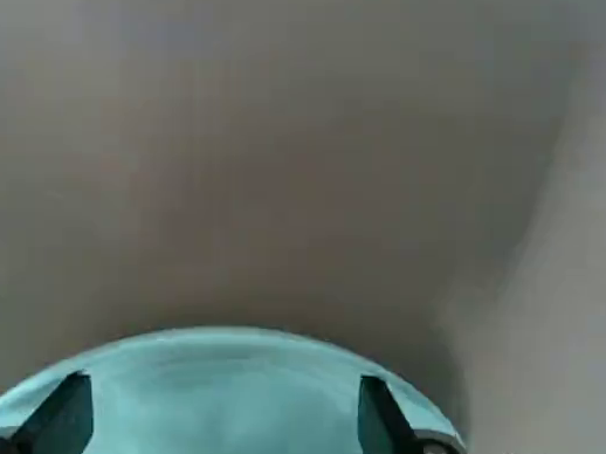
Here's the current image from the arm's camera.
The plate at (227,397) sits 0.5 cm from the gripper's fingertips.
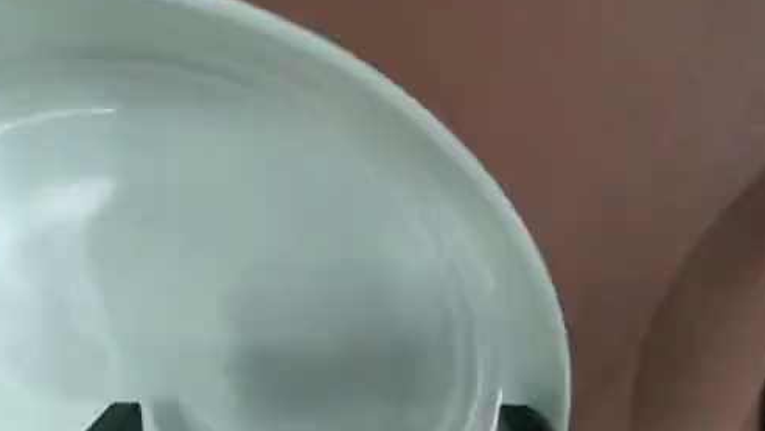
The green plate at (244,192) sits 6.2 cm from the gripper's fingertips.
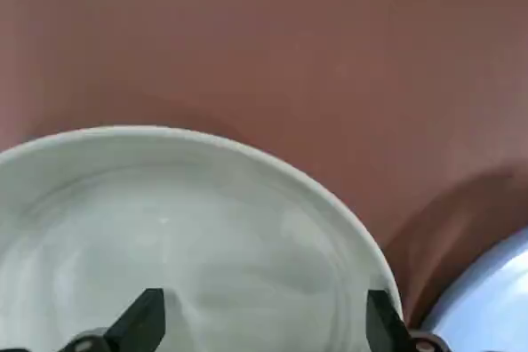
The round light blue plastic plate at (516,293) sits 12.0 cm from the gripper's fingertips.
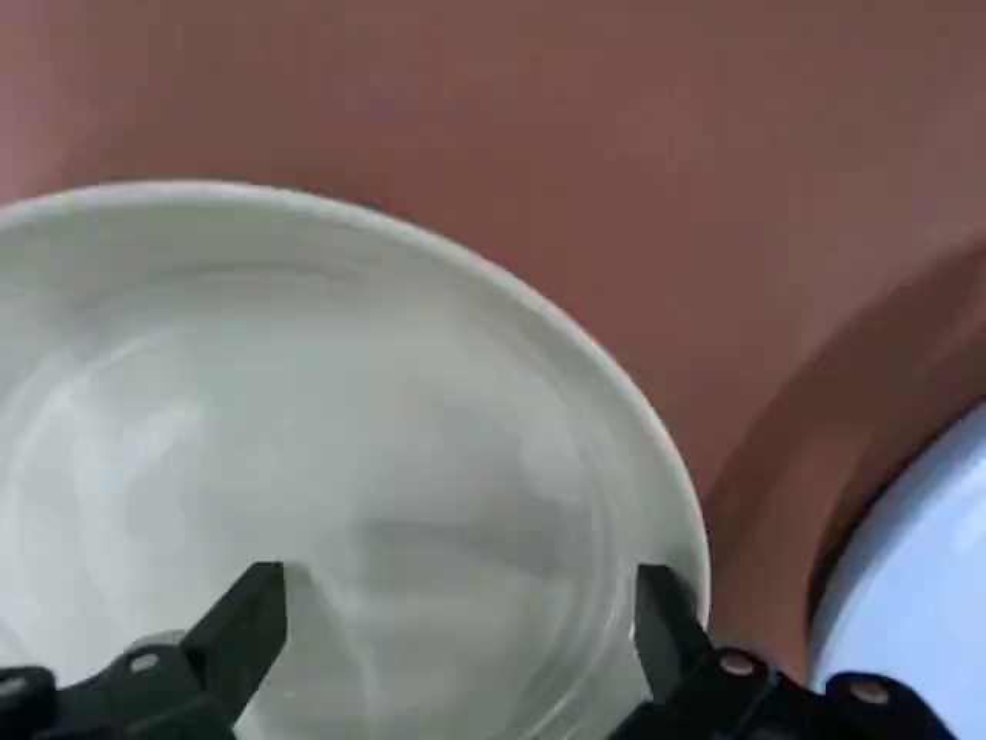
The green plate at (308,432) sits 5.5 cm from the gripper's fingertips.
